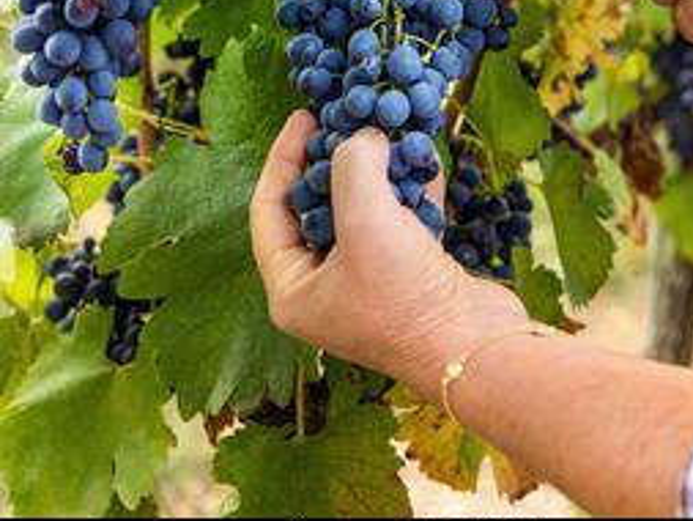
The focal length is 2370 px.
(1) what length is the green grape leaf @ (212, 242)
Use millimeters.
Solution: 170 mm.
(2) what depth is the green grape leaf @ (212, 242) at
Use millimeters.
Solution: 1092 mm.
